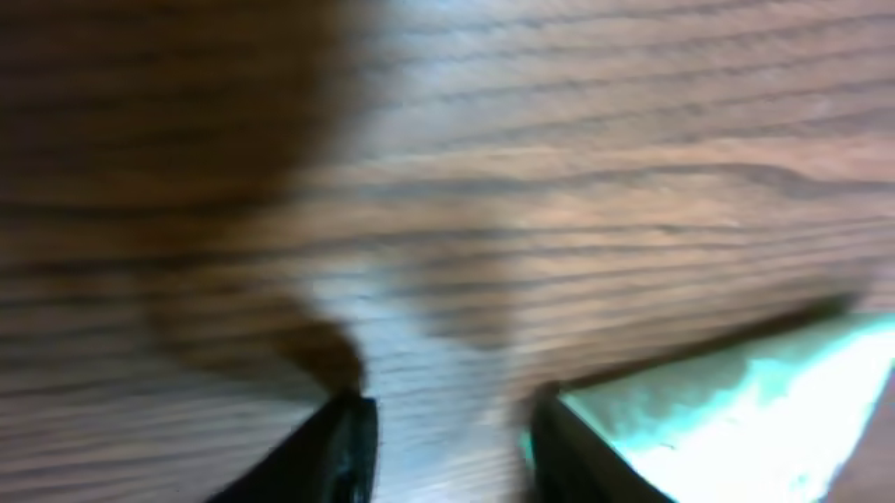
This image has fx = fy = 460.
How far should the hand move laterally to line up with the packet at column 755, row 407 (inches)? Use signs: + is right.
3.3
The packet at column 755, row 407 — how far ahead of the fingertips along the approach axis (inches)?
0.8
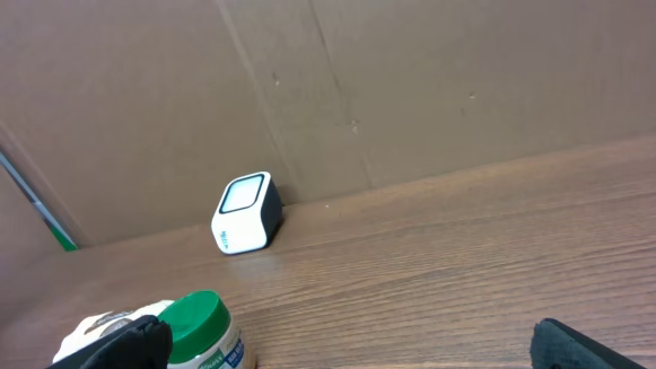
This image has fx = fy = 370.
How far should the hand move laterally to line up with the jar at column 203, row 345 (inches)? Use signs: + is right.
-5.1
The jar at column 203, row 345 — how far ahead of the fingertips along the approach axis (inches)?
6.0
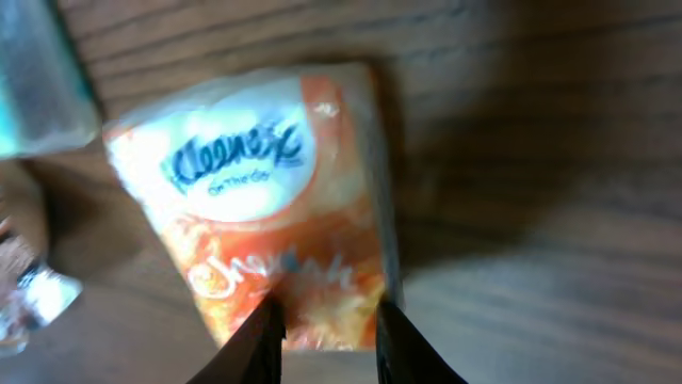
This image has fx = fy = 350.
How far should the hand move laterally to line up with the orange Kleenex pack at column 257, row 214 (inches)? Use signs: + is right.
-0.7
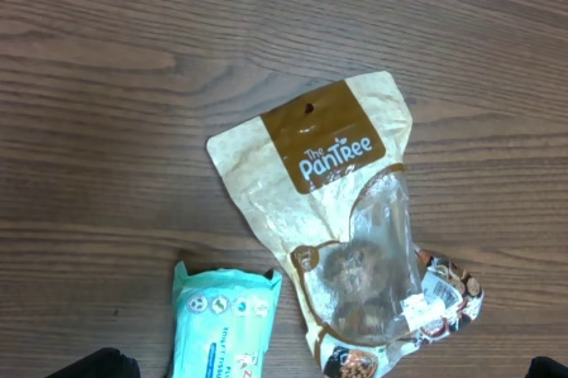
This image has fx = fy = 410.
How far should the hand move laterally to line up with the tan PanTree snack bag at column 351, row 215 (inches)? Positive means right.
0.7
